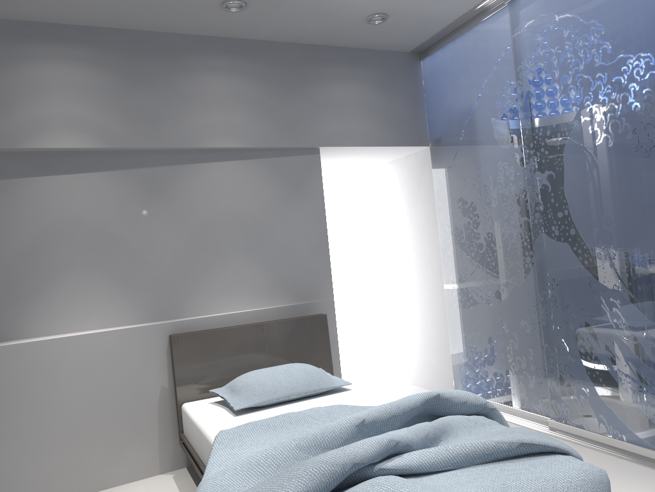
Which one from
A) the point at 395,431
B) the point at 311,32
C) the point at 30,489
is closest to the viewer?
the point at 395,431

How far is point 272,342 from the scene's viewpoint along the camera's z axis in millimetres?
3664

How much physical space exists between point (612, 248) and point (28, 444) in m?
3.30

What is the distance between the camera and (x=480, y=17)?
381cm

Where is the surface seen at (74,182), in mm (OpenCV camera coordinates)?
(-1543, -388, 3459)

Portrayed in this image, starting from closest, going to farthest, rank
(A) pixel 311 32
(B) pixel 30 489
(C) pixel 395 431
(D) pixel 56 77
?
(C) pixel 395 431, (B) pixel 30 489, (D) pixel 56 77, (A) pixel 311 32

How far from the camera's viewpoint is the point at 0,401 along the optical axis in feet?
9.93

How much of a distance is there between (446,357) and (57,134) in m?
3.21

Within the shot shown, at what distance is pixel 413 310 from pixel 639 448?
7.34ft

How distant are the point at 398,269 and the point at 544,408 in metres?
1.89

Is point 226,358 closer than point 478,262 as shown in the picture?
Yes

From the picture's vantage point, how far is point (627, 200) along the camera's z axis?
2889mm

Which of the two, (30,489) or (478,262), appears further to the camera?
(478,262)

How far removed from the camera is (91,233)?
11.4 feet

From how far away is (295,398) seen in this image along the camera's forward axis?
3151 mm

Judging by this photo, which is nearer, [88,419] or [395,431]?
[395,431]

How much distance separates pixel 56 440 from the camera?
315 cm

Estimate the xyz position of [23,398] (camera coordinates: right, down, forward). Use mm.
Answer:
(-1653, 829, 3082)

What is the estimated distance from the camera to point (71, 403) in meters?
3.20

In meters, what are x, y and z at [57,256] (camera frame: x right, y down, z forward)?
(-1.62, 0.06, 3.40)

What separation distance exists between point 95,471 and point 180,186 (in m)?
1.78

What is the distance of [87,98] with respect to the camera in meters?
3.44

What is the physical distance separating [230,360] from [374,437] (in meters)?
1.81
